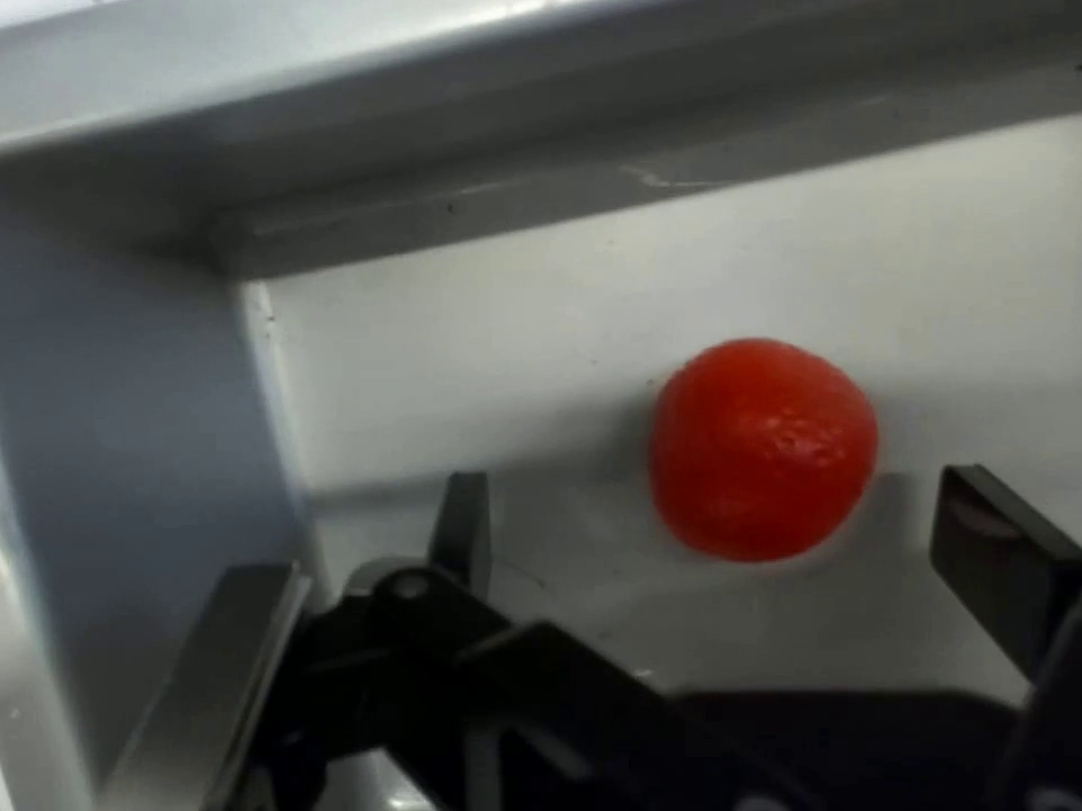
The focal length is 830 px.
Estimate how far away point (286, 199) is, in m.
0.175
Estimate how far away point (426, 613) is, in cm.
10.6
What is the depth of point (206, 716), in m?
0.084
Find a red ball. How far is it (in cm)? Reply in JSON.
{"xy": [762, 452], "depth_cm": 15.6}
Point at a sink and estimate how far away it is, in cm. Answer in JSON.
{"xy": [488, 304], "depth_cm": 17.9}
